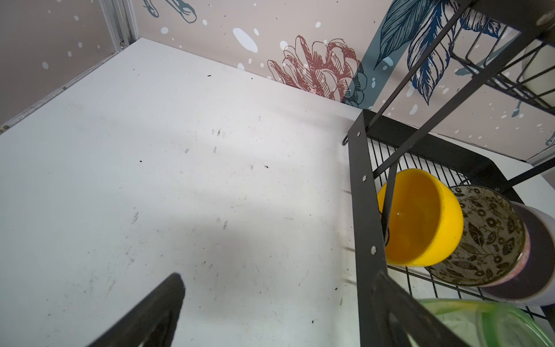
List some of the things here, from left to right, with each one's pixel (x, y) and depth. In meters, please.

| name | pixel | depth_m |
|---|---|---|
| black metal dish rack | [425, 129] | 0.194 |
| yellow bowl | [426, 223] | 0.230 |
| green transparent bowl | [478, 324] | 0.138 |
| leaf patterned bowl | [491, 249] | 0.240 |

